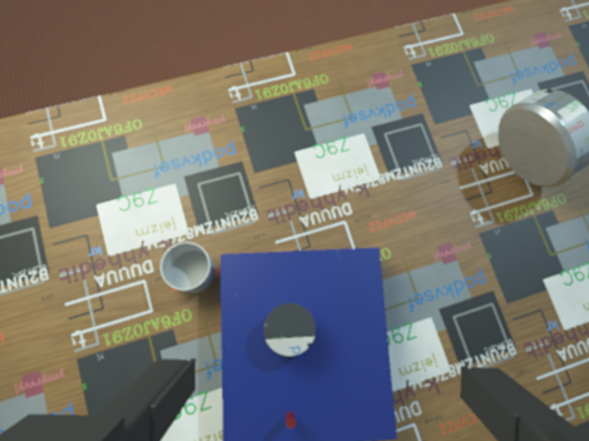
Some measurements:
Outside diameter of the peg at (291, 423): 0.3 in
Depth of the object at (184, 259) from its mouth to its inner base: 1.2 in
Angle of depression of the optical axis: 75°
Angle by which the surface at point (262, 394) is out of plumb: 90°
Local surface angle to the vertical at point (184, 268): 90°
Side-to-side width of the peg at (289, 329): 1.5 in
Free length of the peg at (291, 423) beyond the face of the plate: 1.1 in
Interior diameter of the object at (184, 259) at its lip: 1.5 in
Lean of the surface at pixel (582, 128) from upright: 75°
